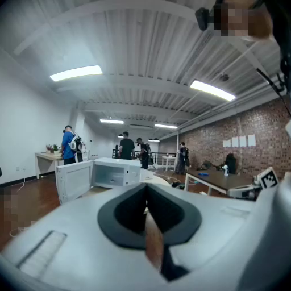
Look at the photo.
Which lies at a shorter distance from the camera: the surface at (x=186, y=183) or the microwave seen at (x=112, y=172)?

microwave seen at (x=112, y=172)

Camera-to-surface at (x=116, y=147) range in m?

5.07

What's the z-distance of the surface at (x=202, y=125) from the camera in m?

3.22

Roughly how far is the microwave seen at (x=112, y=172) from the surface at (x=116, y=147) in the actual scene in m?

4.52

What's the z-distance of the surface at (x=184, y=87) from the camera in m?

1.86

